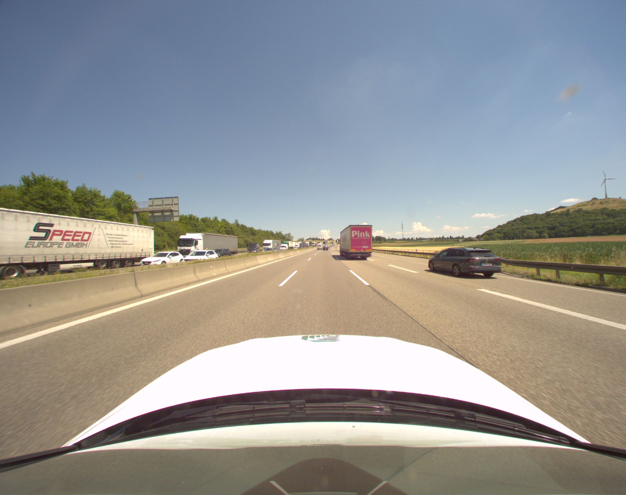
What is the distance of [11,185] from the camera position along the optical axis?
145 ft

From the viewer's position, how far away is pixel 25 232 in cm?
1439

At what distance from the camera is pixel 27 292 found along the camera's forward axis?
4.80 metres

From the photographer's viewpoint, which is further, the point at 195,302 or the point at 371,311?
the point at 195,302

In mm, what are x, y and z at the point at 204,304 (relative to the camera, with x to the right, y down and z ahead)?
(-3156, 1614, 6561)

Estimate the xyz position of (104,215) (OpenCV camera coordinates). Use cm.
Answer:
(-3967, -570, 4372)

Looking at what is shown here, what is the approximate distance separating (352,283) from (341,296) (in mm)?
2723

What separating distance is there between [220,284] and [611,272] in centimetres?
1449

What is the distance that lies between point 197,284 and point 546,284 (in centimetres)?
1413

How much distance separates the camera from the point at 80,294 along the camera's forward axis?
585 cm

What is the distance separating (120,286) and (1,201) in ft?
142

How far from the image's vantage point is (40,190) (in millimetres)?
34608

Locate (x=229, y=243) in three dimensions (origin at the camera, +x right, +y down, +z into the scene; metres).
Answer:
(-16.96, -0.59, 45.18)

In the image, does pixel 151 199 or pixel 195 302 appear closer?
pixel 195 302

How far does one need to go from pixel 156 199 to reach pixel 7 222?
73.0ft

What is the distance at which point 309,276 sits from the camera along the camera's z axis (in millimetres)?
12630

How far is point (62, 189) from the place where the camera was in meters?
37.5

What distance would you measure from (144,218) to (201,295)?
5894cm

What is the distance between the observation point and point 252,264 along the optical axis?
19627 mm

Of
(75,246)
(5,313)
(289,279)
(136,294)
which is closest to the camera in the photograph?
(5,313)

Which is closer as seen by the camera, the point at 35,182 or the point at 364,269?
the point at 364,269

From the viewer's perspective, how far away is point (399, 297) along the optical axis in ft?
23.1

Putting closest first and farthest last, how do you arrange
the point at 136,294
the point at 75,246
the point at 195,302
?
the point at 195,302 < the point at 136,294 < the point at 75,246
